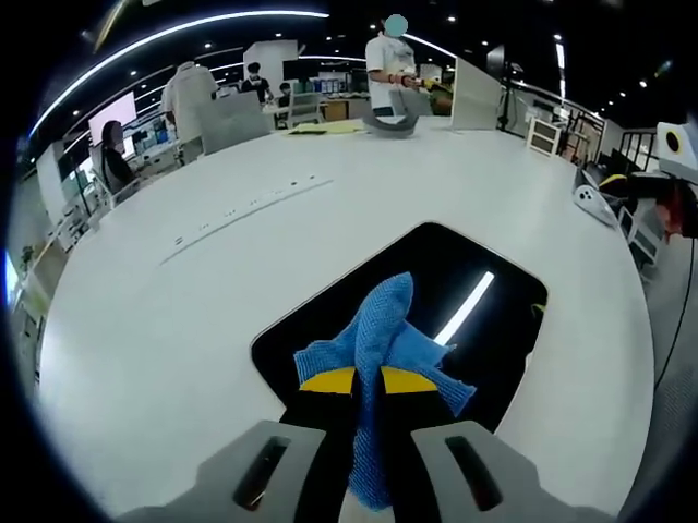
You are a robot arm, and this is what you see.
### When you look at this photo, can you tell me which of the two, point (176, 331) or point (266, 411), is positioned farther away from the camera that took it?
point (176, 331)

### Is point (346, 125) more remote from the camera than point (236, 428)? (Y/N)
Y

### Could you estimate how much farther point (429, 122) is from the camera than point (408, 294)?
816 mm

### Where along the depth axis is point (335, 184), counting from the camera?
337 mm

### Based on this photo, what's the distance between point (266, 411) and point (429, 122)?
1240 mm

